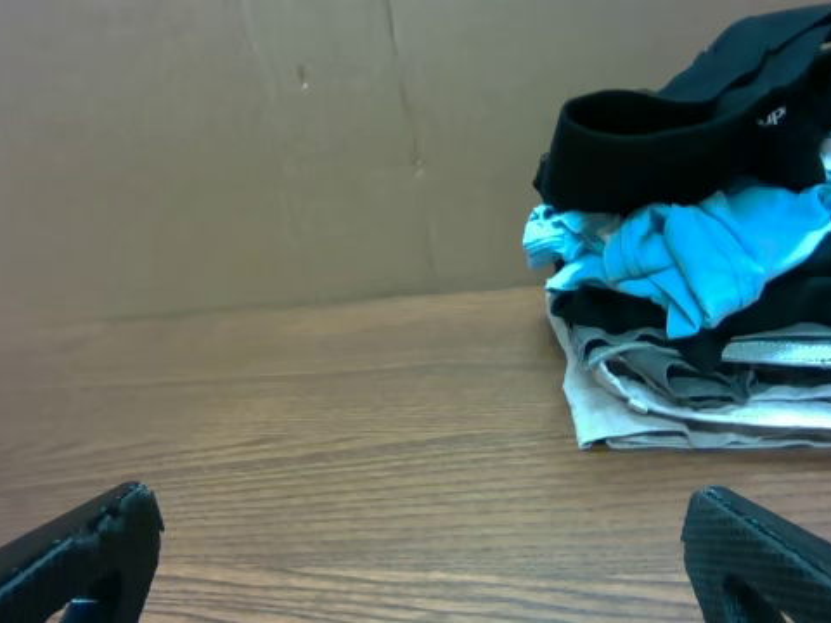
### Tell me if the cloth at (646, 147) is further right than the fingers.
yes

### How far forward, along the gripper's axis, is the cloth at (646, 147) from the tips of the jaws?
approx. 22.9 centimeters

